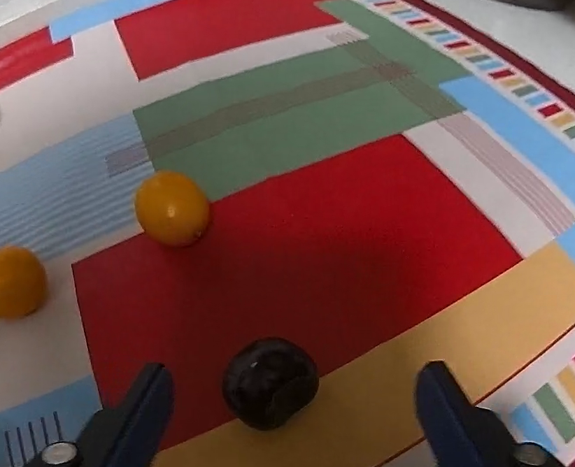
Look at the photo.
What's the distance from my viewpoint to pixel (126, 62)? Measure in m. 0.310 metres, roughly.
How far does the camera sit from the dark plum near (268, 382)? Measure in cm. 12.5 centimetres or so.
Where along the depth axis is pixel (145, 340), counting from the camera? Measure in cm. It's roughly 16.0 centimetres from the lens.
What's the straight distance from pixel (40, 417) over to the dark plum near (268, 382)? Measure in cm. Somewhere around 9.7 centimetres.
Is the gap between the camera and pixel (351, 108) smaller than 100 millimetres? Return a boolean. False
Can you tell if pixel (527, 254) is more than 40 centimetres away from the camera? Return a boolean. False
